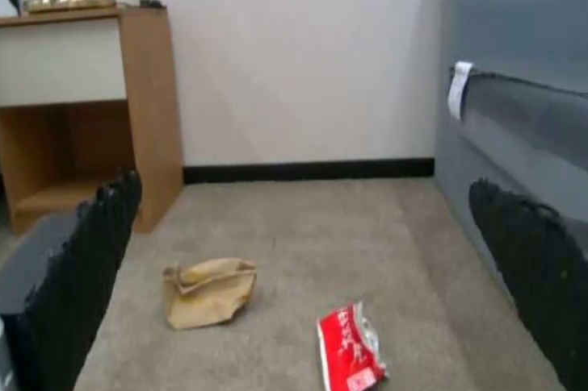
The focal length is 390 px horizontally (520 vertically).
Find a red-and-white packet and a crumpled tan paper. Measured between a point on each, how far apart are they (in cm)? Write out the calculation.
Red-and-white packet: at (351, 356), depth ≈ 59.9 cm
Crumpled tan paper: at (209, 291), depth ≈ 74.7 cm
Gap across the image ≈ 24.4 cm
Depth gap = 74.7 - 59.9 = 14.8 cm
Total distance = √(gap across the image² + depth gap²) = √(24.4² + 14.8²) = 28.5 cm
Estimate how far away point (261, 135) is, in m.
1.31
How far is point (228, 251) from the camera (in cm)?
95.0
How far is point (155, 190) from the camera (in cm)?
110.8
